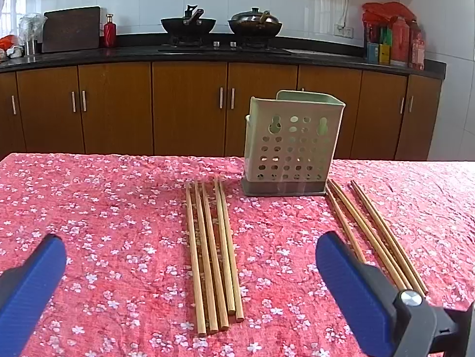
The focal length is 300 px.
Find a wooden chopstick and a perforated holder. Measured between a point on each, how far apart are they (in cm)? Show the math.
Wooden chopstick: at (189, 212), depth ~ 38.2 cm
Perforated holder: at (292, 130), depth ~ 39.1 cm
Offset in the image plane ~ 17.5 cm
Depth offset = 39.1 - 38.2 = 0.9 cm
Total distance = sqrt(offset in the image plane**2 + depth offset**2) = sqrt(17.5**2 + 0.9**2) = 17.5 cm
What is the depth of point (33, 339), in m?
0.19
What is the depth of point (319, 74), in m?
1.49
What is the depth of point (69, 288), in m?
0.25
